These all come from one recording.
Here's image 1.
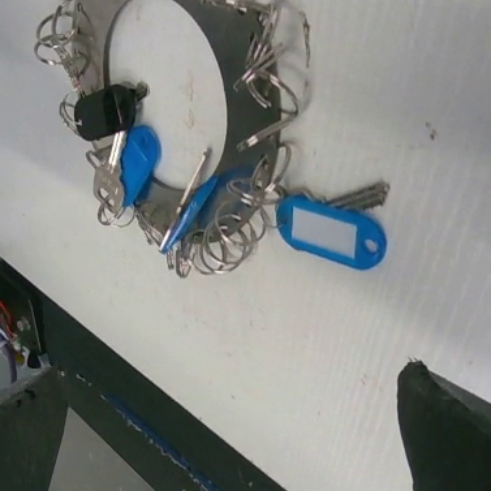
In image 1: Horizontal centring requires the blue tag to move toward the left.
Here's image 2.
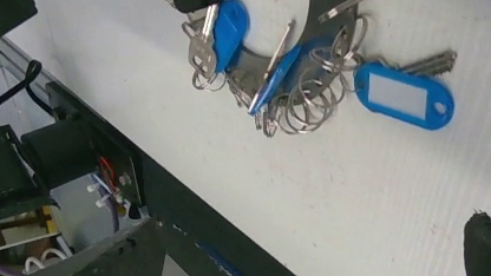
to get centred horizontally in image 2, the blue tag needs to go left.
